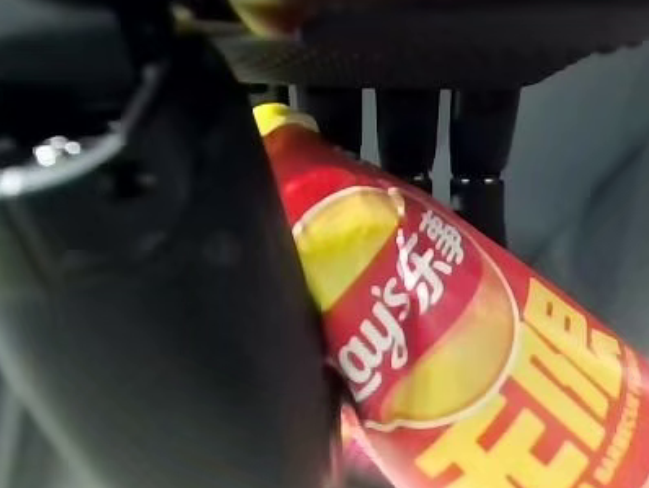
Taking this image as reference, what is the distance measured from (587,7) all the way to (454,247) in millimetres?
44

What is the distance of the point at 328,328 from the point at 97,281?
0.035m

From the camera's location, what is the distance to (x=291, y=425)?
0.070 metres

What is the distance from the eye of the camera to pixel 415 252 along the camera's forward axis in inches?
3.17

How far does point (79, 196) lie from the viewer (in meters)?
0.049

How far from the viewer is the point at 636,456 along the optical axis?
2.86 inches

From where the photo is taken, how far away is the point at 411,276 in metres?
0.079

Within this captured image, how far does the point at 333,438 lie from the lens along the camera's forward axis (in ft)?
0.262

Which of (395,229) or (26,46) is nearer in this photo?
(26,46)

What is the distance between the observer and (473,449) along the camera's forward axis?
0.248 ft

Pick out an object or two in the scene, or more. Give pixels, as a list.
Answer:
- red can (545,434)

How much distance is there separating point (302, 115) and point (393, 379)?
0.067 m

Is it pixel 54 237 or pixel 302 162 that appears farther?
pixel 302 162

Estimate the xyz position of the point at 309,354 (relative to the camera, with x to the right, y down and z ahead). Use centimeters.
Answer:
(-0.2, 1.6, 7.2)

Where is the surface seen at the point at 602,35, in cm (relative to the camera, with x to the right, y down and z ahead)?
(3.1, -2.3, 5.1)

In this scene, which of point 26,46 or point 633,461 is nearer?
point 26,46

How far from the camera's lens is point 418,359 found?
7.9cm
